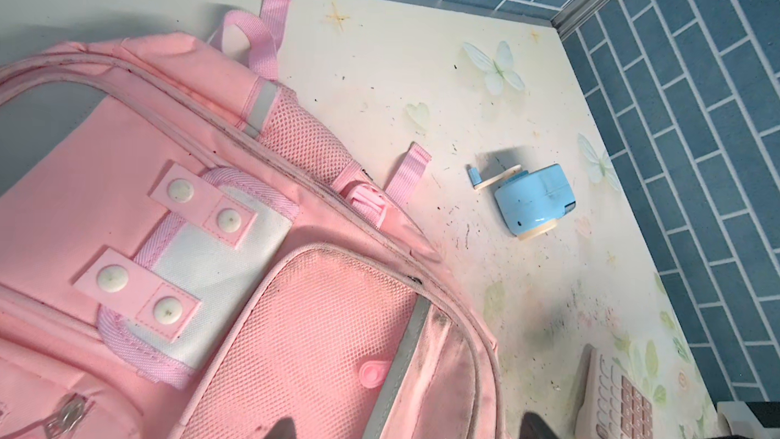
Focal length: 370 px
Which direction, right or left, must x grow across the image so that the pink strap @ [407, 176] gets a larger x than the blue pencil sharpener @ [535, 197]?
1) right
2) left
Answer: 2) left
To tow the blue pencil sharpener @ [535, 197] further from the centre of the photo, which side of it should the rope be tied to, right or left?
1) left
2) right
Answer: 2) right
